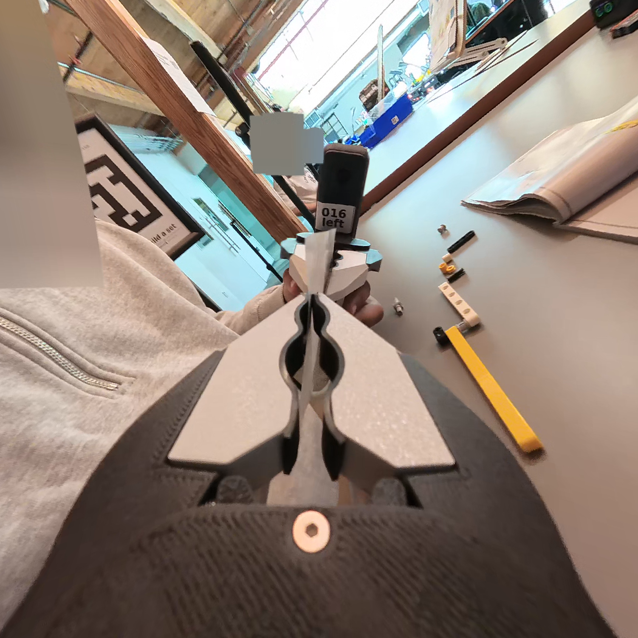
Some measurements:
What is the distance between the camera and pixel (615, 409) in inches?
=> 5.1 inches
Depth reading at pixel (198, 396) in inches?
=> 3.1 inches
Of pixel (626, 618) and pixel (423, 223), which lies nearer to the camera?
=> Pixel (626, 618)
